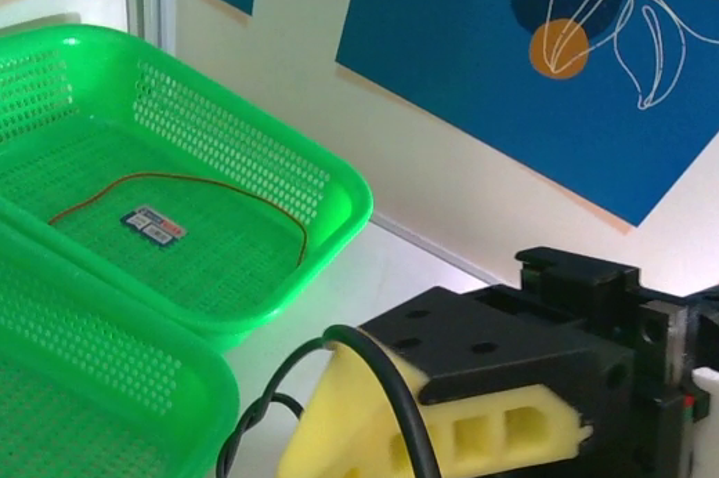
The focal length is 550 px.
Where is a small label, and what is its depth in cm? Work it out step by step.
Pixel: (145, 220)
Endpoints: (132, 212), (177, 239)
Size in the image = √((177 − 132)² + (239 − 212)²) = 52 px
True size ≈ 5.4 cm
Distance = focal length × true size ÷ size in the image = 550 × 5.4 ÷ 52 = 57.1 cm
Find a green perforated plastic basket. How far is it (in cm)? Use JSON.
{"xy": [97, 107], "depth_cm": 59.5}
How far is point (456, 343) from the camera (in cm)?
11.8
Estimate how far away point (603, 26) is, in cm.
53.4
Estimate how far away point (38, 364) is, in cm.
42.6
